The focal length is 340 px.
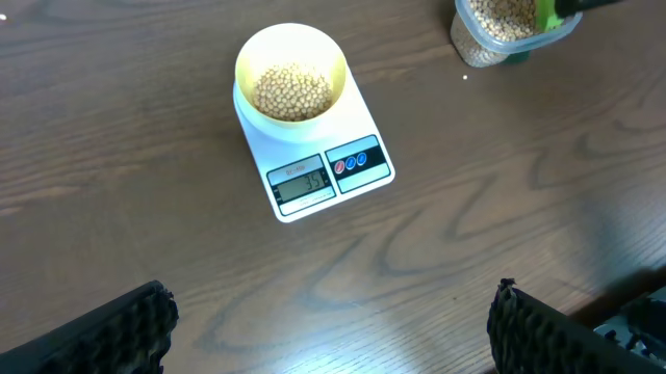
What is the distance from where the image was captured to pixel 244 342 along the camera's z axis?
35.9 centimetres

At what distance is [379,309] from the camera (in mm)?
382

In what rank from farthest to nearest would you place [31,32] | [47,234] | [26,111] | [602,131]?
[602,131]
[31,32]
[26,111]
[47,234]

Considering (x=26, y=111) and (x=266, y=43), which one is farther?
(x=26, y=111)

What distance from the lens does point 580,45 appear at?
0.51m

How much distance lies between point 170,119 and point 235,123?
3.12 inches

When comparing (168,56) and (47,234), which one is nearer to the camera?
(47,234)

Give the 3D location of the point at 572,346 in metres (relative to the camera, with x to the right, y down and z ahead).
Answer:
(0.046, 0.031, 0.065)

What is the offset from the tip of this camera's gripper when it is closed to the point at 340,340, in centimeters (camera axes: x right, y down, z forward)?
(0.6, 13.4, 27.5)

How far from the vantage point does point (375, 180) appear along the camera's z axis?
40.6cm

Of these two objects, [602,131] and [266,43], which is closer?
[266,43]

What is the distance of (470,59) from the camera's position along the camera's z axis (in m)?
0.47

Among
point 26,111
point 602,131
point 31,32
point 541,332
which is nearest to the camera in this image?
point 541,332

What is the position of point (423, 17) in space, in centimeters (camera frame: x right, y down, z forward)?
(12.8, -25.1, 49.4)

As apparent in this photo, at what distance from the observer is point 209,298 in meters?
0.37

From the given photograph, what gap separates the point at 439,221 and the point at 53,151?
46.5 centimetres

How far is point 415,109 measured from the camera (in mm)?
453

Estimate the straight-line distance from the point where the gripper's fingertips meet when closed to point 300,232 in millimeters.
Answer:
303

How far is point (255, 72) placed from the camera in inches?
15.13

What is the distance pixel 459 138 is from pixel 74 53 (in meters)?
0.51

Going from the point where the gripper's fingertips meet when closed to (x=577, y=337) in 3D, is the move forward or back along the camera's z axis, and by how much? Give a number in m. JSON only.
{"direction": "back", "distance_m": 0.030}

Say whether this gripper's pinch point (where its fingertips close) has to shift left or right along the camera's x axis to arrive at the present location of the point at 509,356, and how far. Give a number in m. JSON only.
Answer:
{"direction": "right", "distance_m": 0.046}

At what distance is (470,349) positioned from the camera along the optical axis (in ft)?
1.25

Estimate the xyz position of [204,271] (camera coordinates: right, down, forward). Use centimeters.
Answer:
(-14.6, 9.4, 37.3)

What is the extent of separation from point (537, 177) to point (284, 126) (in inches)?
13.33

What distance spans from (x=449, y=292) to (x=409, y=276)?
5.0cm

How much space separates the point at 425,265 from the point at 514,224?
0.13 meters
